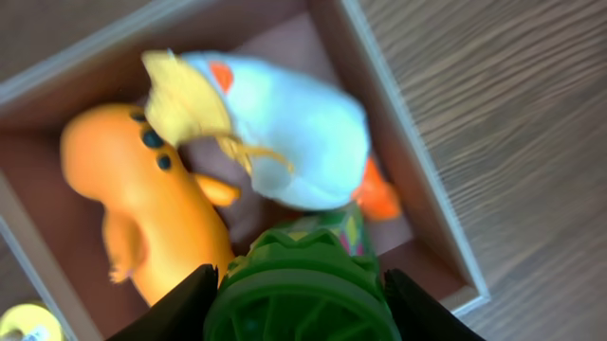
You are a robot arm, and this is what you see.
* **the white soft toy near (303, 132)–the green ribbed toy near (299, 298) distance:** 0.10m
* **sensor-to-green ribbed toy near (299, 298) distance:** 0.07m
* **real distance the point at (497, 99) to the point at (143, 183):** 0.25m
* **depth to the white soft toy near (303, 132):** 0.16m
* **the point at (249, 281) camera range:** 0.07m
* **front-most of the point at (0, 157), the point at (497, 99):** the point at (0, 157)
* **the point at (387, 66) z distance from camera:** 0.23m
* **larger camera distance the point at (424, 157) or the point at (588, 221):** the point at (588, 221)
